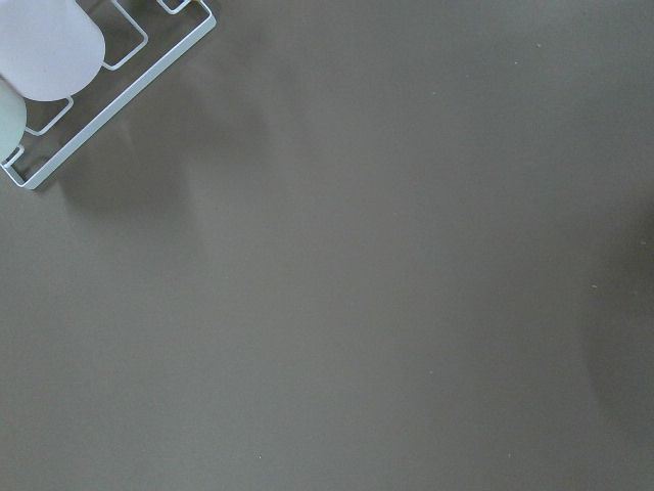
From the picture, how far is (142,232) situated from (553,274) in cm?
35.2

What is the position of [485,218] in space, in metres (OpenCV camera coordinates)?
(0.133, -0.025, 0.400)

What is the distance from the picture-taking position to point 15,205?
1.390ft

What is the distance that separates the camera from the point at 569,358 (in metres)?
0.39

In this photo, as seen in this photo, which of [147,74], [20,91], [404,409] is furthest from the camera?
[147,74]

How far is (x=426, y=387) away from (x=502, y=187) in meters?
0.18

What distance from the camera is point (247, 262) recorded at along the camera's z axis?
1.342 ft

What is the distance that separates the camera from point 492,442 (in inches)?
15.30

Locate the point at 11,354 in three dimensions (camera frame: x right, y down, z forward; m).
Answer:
(-0.277, 0.093, 0.415)

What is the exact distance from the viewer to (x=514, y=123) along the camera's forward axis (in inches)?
15.91

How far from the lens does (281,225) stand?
41.0cm

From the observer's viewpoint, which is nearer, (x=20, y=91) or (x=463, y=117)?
(x=20, y=91)

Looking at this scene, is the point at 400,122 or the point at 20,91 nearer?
the point at 20,91

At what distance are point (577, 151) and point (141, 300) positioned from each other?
0.39 m

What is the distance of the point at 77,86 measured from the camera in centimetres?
34.3

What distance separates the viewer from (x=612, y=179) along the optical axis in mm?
397

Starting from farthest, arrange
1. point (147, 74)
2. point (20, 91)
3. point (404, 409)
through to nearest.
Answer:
point (147, 74) > point (404, 409) > point (20, 91)

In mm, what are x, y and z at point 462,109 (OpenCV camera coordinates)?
(116, -118, 407)

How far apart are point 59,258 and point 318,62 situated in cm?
28.5

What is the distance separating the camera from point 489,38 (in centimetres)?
41.0

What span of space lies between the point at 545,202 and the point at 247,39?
0.29 m

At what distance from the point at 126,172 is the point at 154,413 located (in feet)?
0.69
